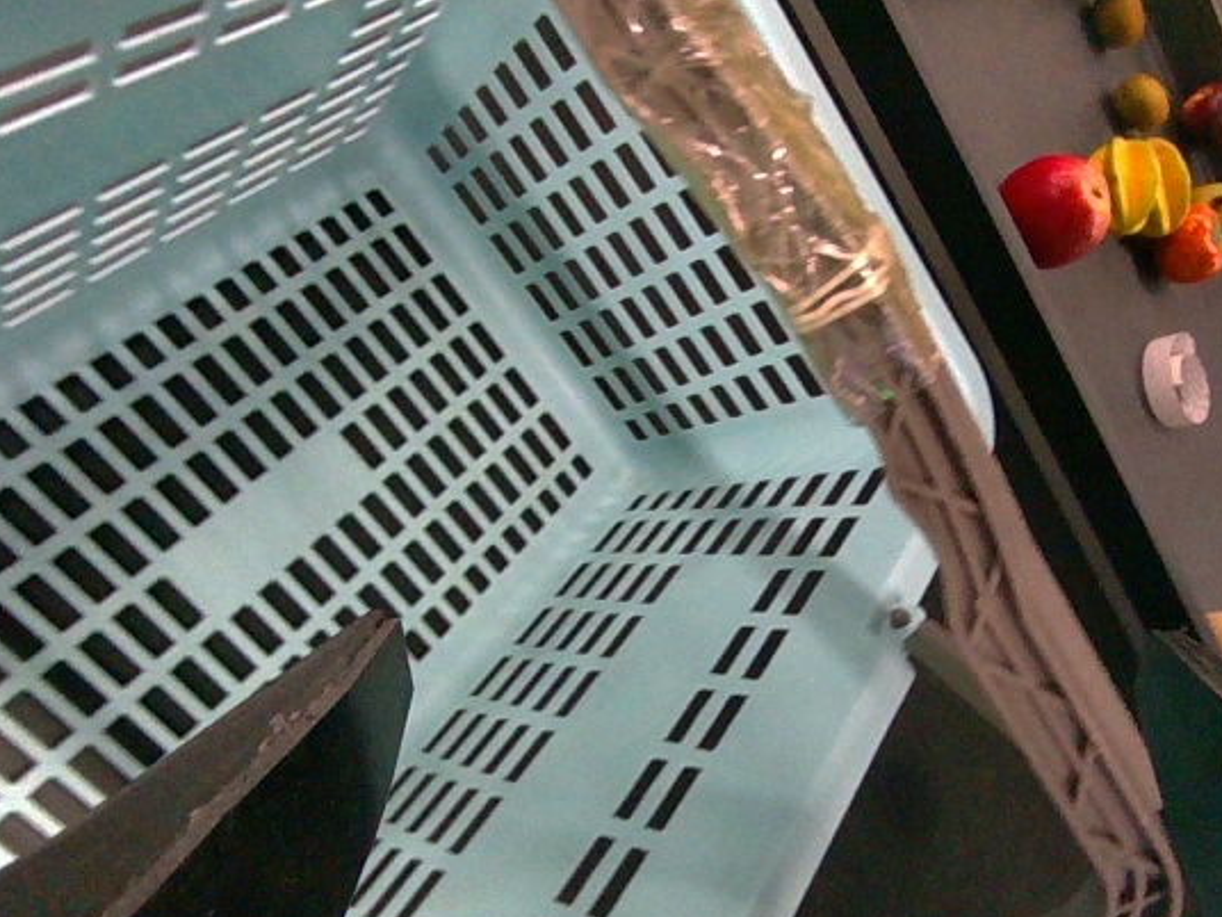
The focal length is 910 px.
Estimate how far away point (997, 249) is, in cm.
69.3
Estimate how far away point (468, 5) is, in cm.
35.0
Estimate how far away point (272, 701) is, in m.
0.08
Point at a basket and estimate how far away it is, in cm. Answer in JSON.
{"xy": [349, 318], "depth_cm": 40.1}
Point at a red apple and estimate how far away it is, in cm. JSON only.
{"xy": [1058, 197], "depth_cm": 78.7}
